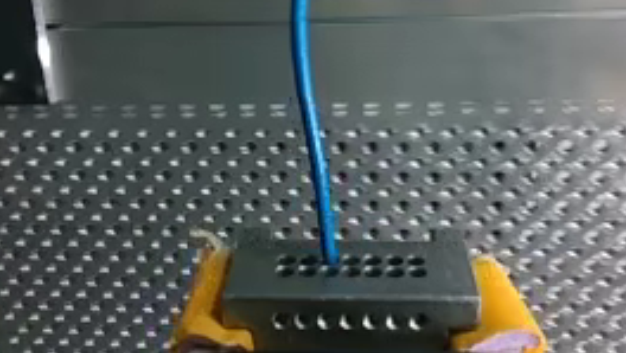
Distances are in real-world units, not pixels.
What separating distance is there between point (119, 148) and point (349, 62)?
6.51 inches

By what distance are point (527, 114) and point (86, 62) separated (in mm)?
280

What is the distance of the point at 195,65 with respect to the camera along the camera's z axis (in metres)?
0.453

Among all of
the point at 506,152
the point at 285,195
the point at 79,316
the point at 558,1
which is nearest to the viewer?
the point at 558,1

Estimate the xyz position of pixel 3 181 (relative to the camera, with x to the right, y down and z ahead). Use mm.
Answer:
(-213, 3, 504)

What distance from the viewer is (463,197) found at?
0.452m

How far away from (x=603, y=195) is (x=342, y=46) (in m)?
0.186

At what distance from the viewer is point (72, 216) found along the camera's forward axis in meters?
0.507

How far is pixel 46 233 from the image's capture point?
51.3 cm

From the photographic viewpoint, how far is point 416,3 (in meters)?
0.417

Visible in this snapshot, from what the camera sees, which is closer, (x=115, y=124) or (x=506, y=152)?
(x=506, y=152)

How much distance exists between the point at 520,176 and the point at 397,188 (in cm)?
7.7

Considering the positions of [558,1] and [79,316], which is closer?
[558,1]

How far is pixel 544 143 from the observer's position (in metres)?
0.431

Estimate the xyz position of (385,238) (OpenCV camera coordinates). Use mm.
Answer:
(48, 41, 470)

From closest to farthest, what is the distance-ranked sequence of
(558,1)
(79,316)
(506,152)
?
(558,1) < (506,152) < (79,316)

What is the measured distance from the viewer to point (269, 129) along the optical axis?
459mm

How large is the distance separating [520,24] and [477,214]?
0.121m

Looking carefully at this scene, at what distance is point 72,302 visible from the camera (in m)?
0.530

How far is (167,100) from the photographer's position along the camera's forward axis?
1.524 feet

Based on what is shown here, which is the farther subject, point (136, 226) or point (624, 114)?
point (136, 226)

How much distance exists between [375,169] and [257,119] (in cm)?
8.2

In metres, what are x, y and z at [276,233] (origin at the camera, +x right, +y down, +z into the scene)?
(-0.025, 0.038, 0.483)
